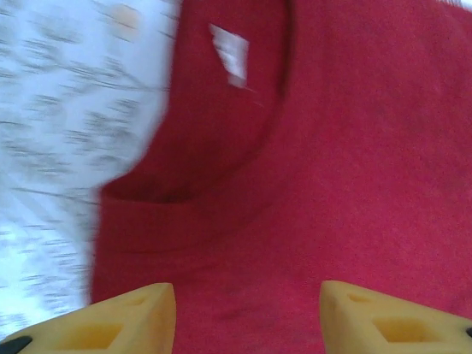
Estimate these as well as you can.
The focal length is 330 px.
Gripper direction (vertical, image) to get away from the small white tag: down.
For the red t-shirt near 356,166 to get to the small white tag, it must be dragged across the image to the left.
Vertical direction in the photo, the small white tag to the red t-shirt near 356,166: down.
